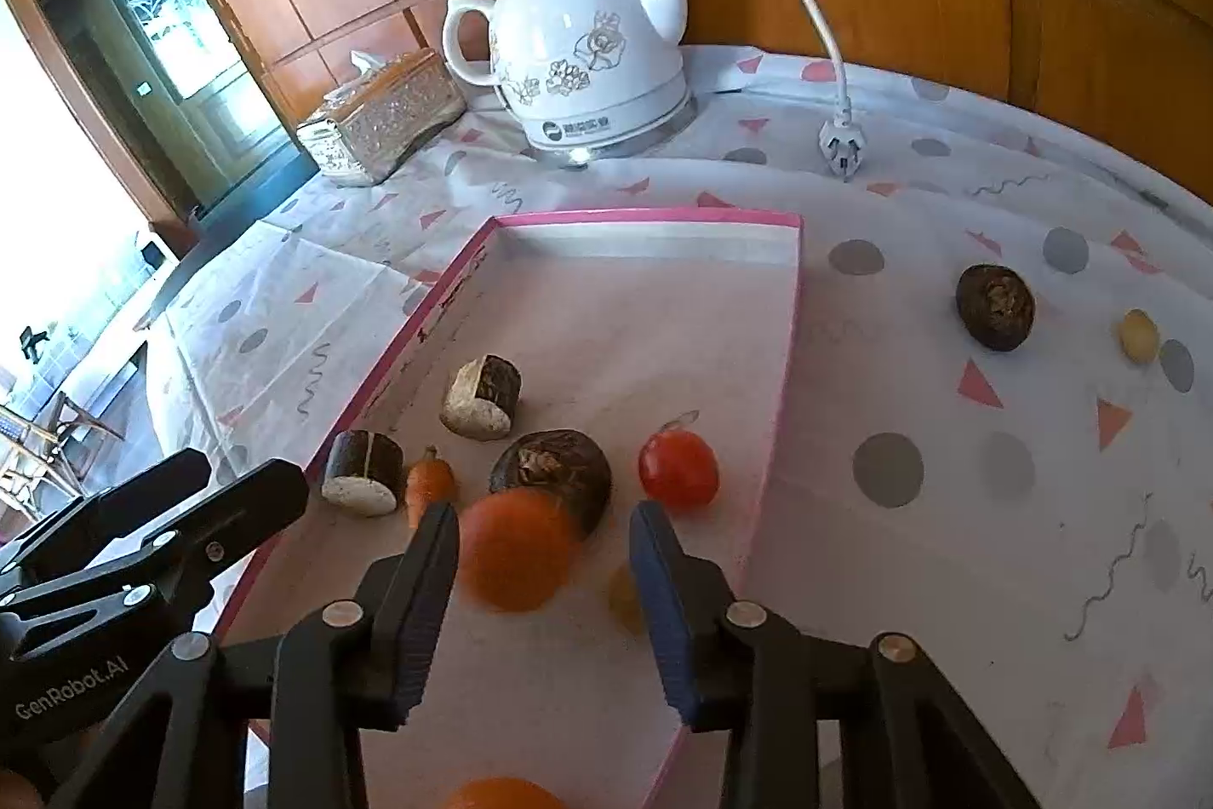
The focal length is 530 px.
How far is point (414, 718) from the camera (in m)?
0.160
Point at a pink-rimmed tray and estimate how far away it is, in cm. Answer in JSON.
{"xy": [632, 319], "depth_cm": 25.4}
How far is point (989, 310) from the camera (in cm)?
16.5
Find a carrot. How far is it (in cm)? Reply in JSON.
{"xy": [428, 480], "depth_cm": 20.9}
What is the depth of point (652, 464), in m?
0.175
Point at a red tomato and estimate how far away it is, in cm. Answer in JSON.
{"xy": [679, 473], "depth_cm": 16.9}
